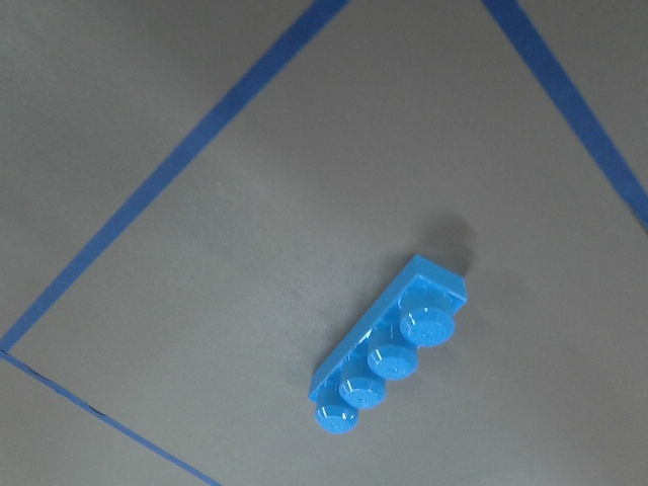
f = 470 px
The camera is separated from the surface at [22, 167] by 26 centimeters.
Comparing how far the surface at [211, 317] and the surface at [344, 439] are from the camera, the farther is the surface at [344, 439].
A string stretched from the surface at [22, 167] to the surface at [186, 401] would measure 21 centimeters.
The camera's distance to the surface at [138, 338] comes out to 33 centimeters.
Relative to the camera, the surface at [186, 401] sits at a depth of 37 centimeters.
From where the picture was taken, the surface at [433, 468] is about 37 centimeters away.
